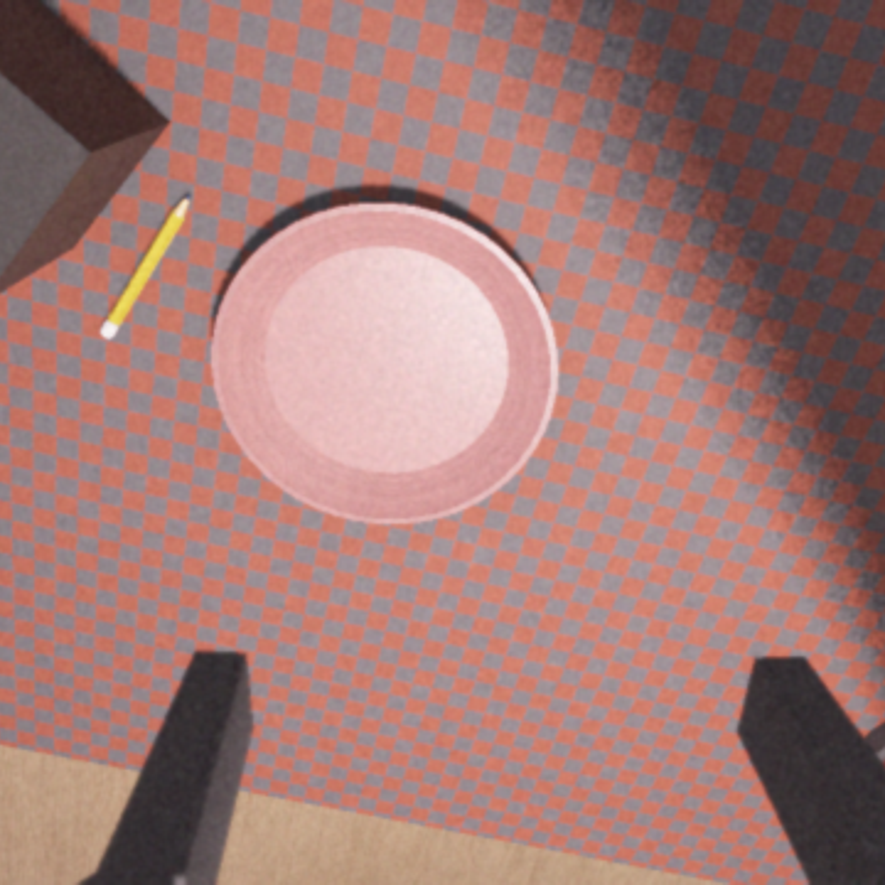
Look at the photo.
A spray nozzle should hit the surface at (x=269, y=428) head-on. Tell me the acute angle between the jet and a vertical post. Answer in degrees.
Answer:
35 deg
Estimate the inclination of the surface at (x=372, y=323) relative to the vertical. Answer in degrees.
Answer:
90 deg
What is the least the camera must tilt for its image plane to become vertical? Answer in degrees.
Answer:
62 deg
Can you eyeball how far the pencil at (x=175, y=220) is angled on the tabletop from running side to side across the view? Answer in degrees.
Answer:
52 deg
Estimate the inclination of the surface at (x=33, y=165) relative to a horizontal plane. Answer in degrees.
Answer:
0 deg
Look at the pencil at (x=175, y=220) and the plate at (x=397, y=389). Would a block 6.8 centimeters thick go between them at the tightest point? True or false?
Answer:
false
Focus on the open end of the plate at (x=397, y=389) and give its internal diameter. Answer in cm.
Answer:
18.1 centimeters
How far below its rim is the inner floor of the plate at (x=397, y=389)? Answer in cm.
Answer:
1.7 centimeters
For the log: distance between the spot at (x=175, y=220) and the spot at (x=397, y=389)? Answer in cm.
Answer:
14.8 centimeters
